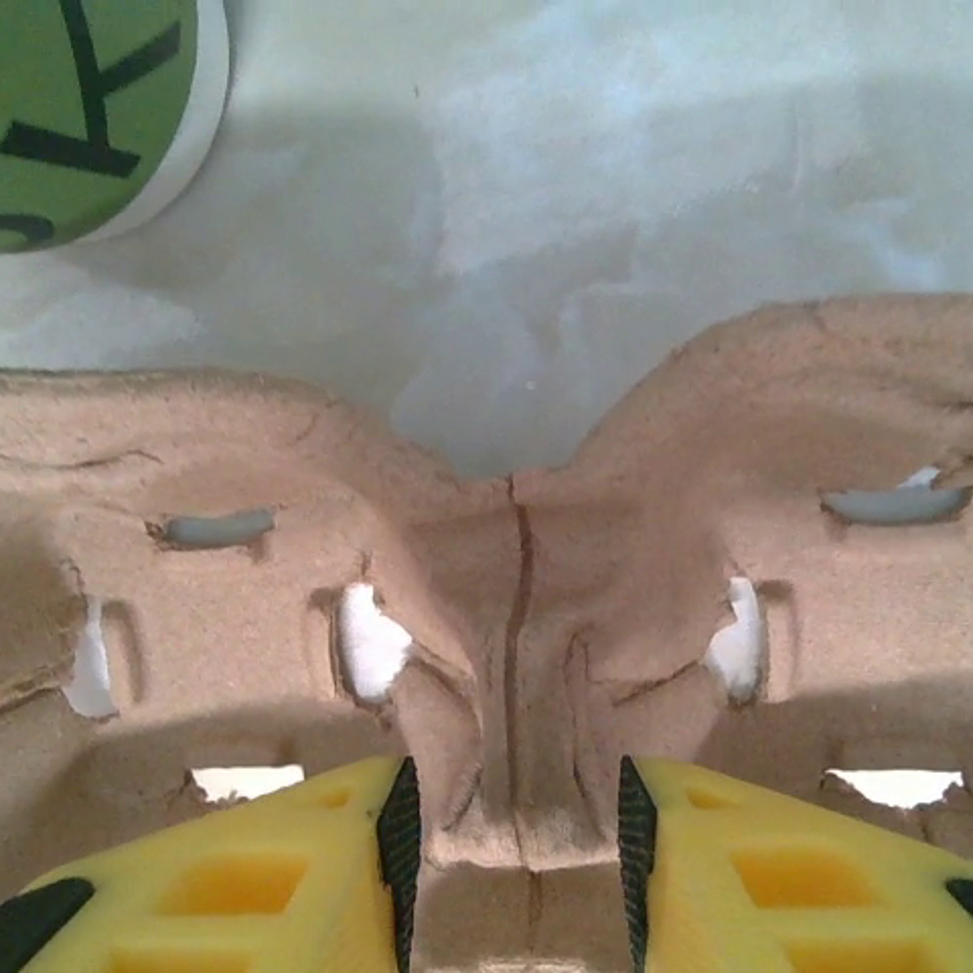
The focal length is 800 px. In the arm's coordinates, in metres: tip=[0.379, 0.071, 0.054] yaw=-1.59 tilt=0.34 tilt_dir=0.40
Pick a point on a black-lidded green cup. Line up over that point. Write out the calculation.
Black-lidded green cup: pixel (35, 122)
Where the gripper would land: (542, 713)
Gap right in the image ≈ -0.058 m
Gap up in the image ≈ 0.079 m
Image right, in the arm's axes = (cos(yaw), sin(yaw)) = (cos(-1.59), sin(-1.59)) = (-0.019, -1.000)
Image up, in the arm's axes = (-sin(yaw), cos(yaw)) = (1.000, -0.019)
Move = gap right * image right + gap up * image up = -0.058 * (-0.019, -1.000) + 0.079 * (1.000, -0.019) = (0.080, 0.056) m
Goal = tip + move = (0.379, 0.071) + (0.080, 0.056) = (0.459, 0.127) m
Distance to move = sqrt(0.080^2 + 0.056^2) = 0.098 m
Lined up before moving (within 0.02 m)? 0.098 >= 0.02, so no
